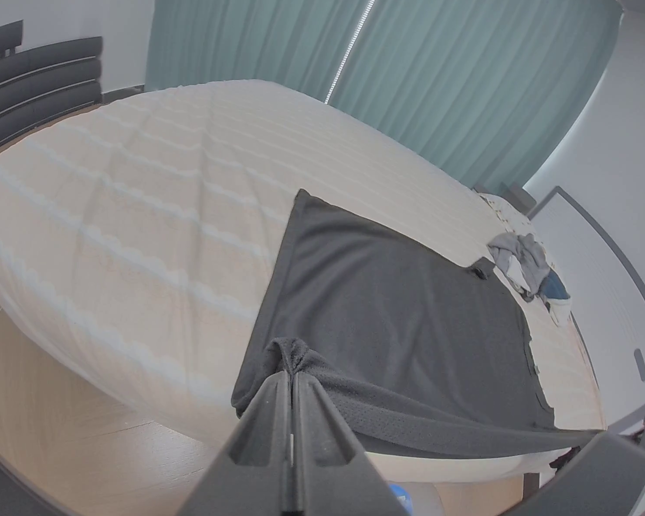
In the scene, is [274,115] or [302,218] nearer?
[302,218]

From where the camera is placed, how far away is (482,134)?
136.6 centimetres

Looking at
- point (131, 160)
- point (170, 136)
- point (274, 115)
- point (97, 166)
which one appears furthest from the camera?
point (274, 115)

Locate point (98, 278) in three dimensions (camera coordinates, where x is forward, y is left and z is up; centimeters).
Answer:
(14.2, 19.8, -1.8)

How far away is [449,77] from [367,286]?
1695mm

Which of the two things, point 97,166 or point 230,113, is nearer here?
point 97,166

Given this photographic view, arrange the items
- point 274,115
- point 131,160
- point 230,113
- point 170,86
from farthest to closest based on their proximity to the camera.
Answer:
point 170,86 > point 274,115 > point 230,113 > point 131,160

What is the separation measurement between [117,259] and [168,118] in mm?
384

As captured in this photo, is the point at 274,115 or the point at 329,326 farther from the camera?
the point at 274,115

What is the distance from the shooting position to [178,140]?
32.7 centimetres

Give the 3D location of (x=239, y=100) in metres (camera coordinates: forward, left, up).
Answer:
(0.604, 0.252, 0.507)

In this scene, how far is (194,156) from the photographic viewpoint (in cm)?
31.2

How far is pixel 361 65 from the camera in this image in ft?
3.981

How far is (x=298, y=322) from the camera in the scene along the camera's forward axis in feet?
0.688

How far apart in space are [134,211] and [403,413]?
343mm

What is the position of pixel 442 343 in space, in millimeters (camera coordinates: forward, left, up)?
(281, -165, -113)

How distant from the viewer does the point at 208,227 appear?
0.783 feet

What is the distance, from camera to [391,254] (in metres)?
0.356

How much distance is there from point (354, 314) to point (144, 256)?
228 mm

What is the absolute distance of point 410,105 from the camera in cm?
133.7

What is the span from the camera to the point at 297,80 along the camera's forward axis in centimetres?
133.4

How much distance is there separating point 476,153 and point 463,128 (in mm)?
224

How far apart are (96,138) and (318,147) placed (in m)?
0.494
